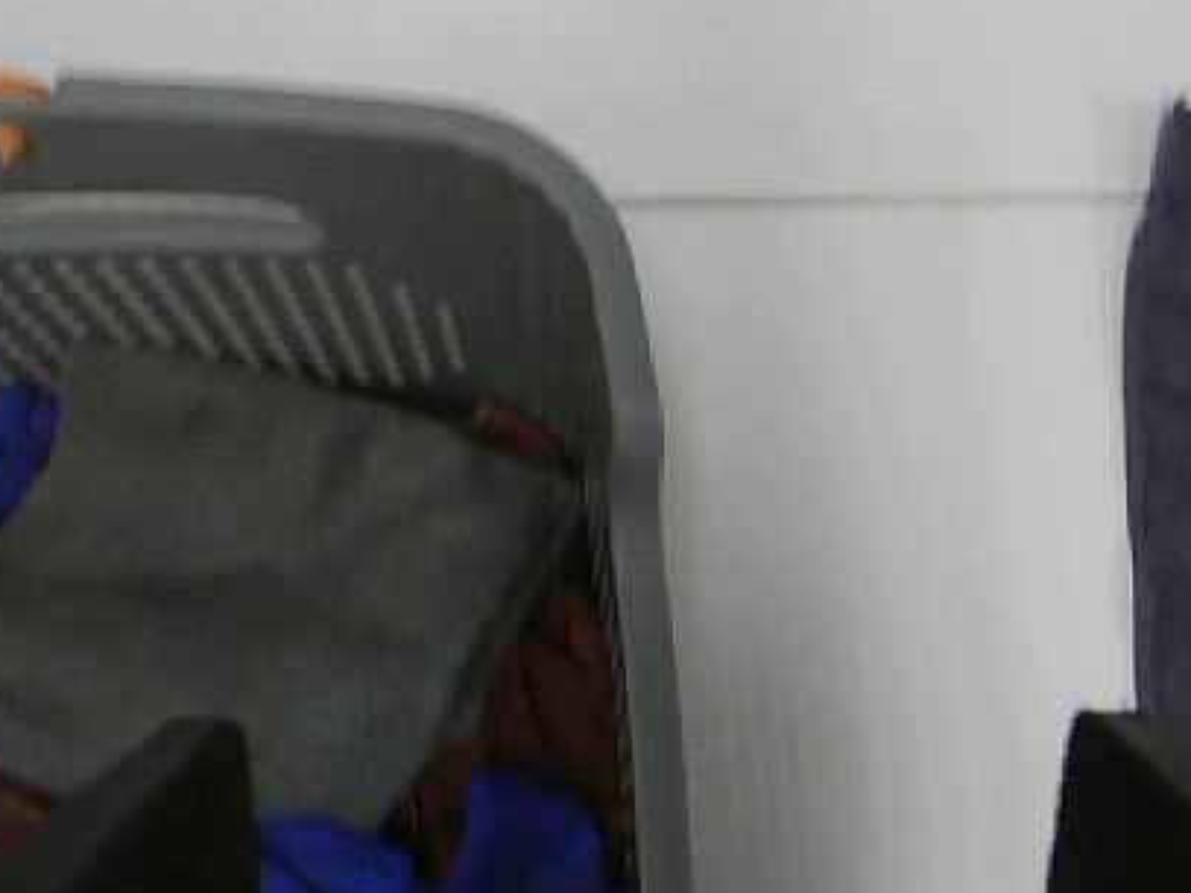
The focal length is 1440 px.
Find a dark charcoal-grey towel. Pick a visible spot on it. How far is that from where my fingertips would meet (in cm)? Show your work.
Where the fingertips would meet: pixel (652, 819), depth ≈ 12.1 cm
Dark charcoal-grey towel: pixel (279, 554), depth ≈ 40.9 cm
Ahead = object depth - fingertip depth = 40.9 - 12.1 = 28.8 cm
Right of the fingertips ≈ -10.6 cm
Down from the fingertips ≈ 0.1 cm
Straight-line distance = √(ahead² + right² + down²) = √(28.8² + (-10.6)² + 0.1²) = 30.7 cm
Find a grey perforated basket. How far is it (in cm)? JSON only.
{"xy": [414, 253], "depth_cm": 35.6}
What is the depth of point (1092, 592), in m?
0.474
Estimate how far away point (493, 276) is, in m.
0.364
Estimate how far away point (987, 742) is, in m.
0.459
